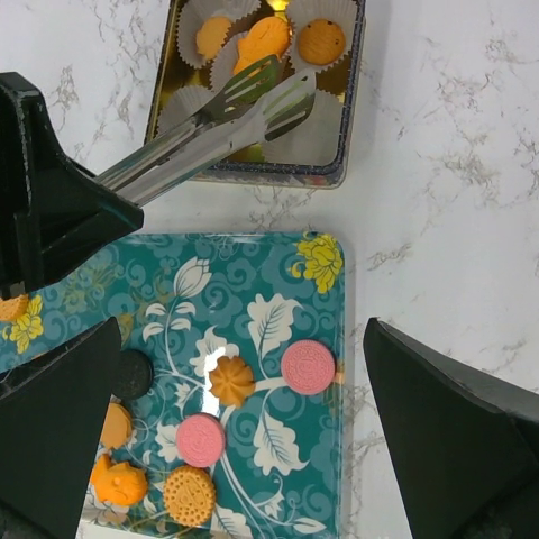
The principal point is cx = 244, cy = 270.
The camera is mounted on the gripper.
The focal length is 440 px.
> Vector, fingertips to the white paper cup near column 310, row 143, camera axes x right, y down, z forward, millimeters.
(58, -130, 227)
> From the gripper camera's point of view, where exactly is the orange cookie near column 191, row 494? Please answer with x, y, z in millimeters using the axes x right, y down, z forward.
(-46, 191, 372)
